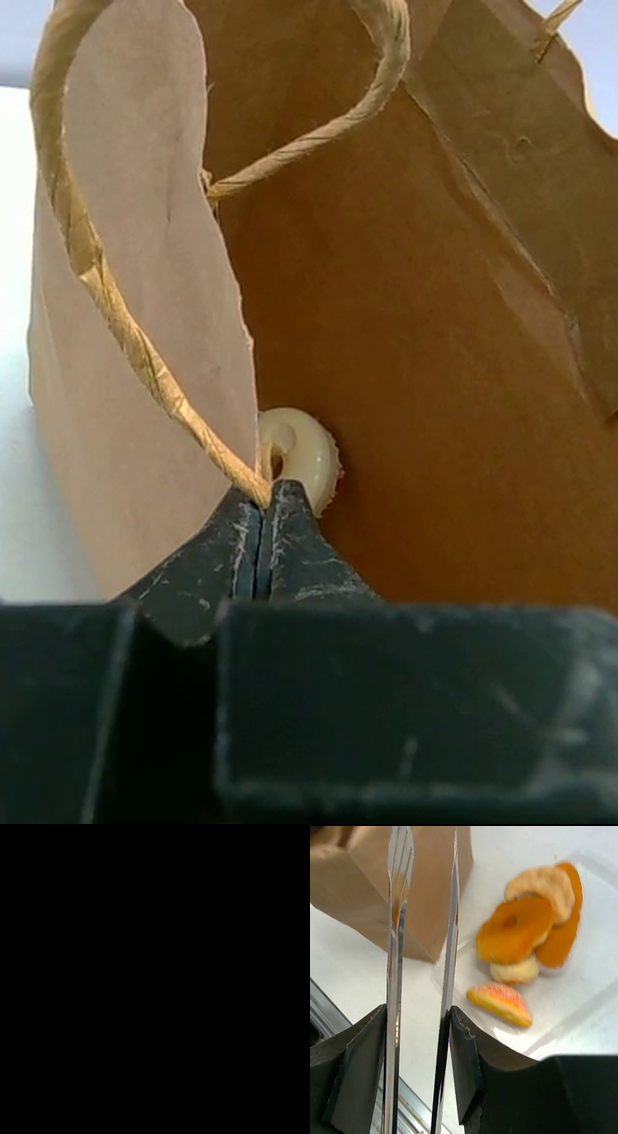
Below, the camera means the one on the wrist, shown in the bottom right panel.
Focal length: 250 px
**Question:** Report the distance the orange doughnut at (513,929) lies ahead of the fingertips along the gripper's heading. [centimeters] Tell me briefly.
**Answer:** Roughly 23.6 centimetres ahead of the tips.

**Question:** In the approach direction, what's the distance between the fingertips and the pink-orange wedge at (501,1005) in centimeters? Tell me briefly.
**Answer:** Roughly 14.2 centimetres.

**Question:** Quick one: fingertip distance to the cream roll at (515,971) in centimeters? Tell me briefly.
**Answer:** About 28.0 centimetres.

**Question:** Determine the left-right offset of the pink-orange wedge at (501,1005) from the fingertips. [centimeters] Tell me briefly.
**Answer:** 11.8 centimetres right, approximately.

**Question:** Is the orange doughnut at (513,929) to your left, gripper-wise?
**Answer:** No.

